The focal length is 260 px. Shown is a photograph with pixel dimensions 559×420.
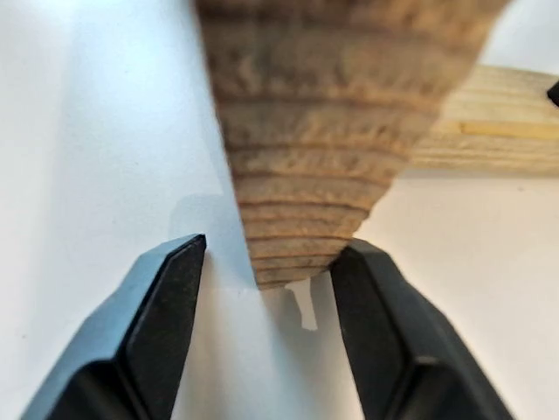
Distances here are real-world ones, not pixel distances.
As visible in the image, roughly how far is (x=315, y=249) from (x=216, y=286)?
1.71 inches

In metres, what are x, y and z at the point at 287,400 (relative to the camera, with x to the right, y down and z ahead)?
(0.004, 0.056, 0.085)

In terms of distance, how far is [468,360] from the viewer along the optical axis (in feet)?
0.18

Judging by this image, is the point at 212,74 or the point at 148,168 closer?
the point at 212,74

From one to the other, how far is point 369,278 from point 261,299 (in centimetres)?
4.5

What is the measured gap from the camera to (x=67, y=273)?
0.10 m

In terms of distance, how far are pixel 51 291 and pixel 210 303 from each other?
0.184 ft

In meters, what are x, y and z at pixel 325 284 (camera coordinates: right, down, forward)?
(0.019, 0.023, 0.101)

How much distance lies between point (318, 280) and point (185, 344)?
0.166 feet

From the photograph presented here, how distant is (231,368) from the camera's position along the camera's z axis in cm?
8.8

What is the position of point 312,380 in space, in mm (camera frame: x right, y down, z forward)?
(12, 51, 88)

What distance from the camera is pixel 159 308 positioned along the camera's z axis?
0.211 feet

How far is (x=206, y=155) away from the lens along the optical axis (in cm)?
12.4

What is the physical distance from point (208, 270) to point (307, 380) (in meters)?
0.05

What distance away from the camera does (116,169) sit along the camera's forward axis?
118 millimetres

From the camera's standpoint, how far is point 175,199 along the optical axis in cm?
11.3

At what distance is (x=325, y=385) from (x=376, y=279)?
0.151 feet

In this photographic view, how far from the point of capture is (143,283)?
65mm

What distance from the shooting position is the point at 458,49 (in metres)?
0.04

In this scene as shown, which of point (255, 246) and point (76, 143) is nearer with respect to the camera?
point (255, 246)

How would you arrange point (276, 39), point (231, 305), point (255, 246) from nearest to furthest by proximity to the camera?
point (276, 39)
point (255, 246)
point (231, 305)

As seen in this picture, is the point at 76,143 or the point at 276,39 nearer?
the point at 276,39

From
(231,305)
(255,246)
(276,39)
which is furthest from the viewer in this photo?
(231,305)
